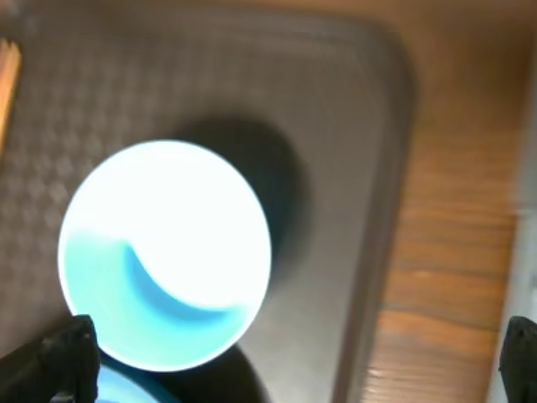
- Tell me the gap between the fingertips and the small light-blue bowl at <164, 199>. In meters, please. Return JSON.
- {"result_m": 0.215}
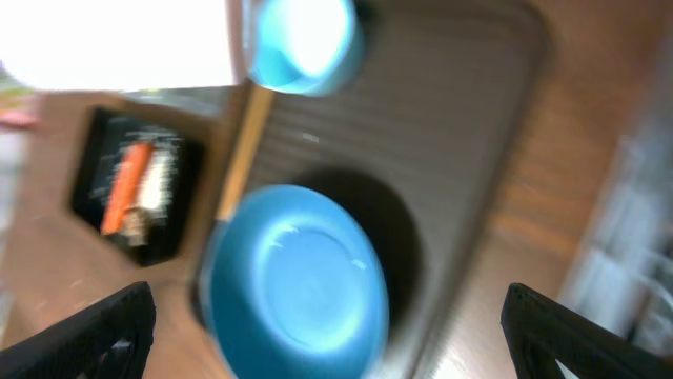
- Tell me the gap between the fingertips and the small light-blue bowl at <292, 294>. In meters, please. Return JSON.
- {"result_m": 0.282}
